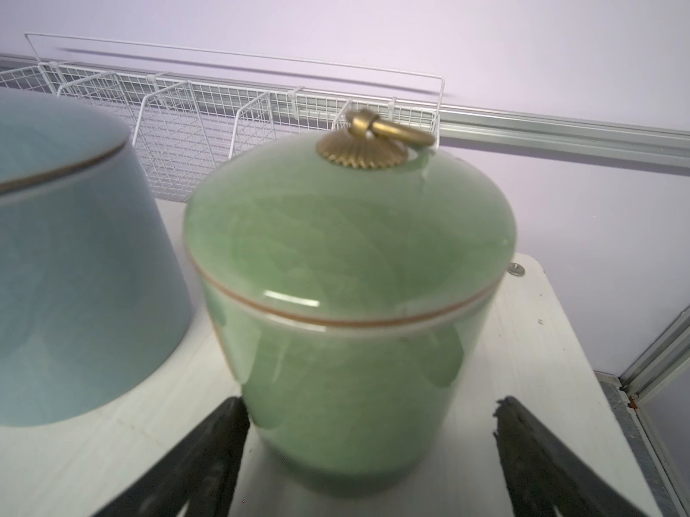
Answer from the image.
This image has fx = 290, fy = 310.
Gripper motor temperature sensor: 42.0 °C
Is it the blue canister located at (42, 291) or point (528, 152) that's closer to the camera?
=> The blue canister located at (42, 291).
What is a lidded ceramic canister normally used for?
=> Storing things like tea or dry food
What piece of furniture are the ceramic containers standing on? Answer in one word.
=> Table
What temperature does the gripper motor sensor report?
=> 42.0 °C
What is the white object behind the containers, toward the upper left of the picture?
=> It is a white wire basket or rack.
